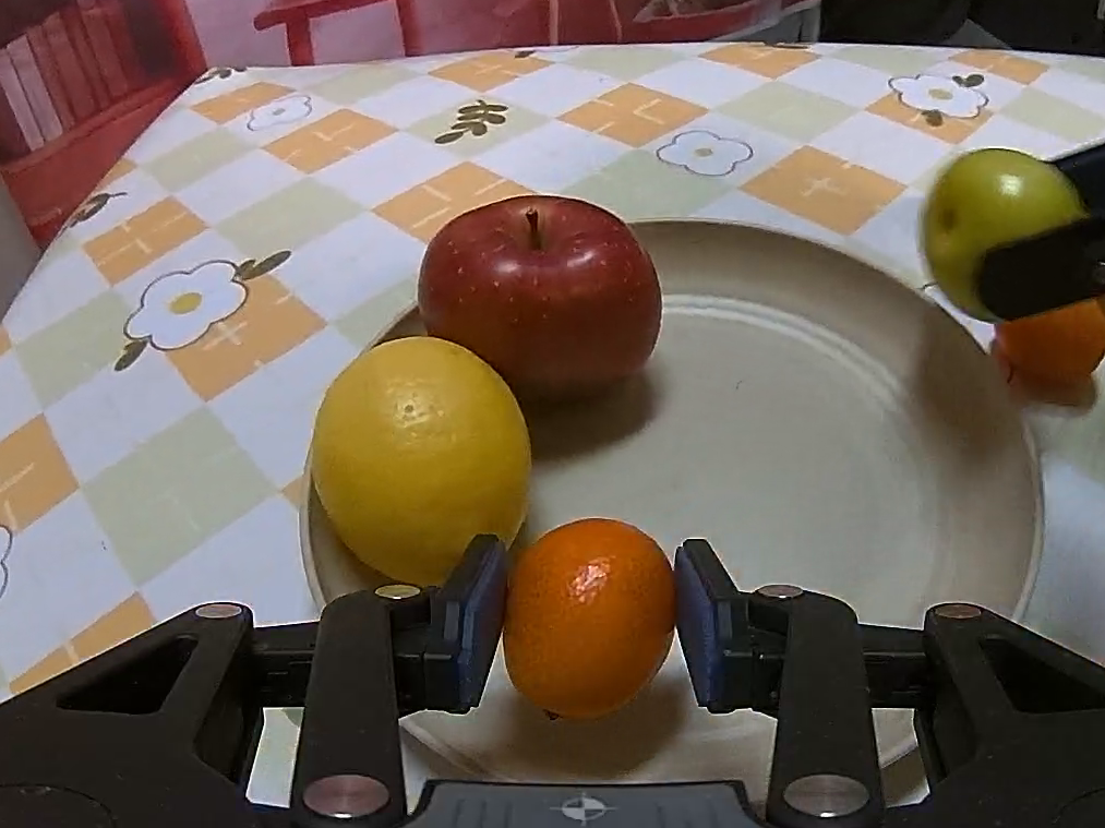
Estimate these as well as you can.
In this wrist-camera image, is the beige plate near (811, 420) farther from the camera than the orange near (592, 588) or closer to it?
Farther.
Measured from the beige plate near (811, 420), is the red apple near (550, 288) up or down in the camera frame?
Up.
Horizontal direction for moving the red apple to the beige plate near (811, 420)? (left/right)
Right.
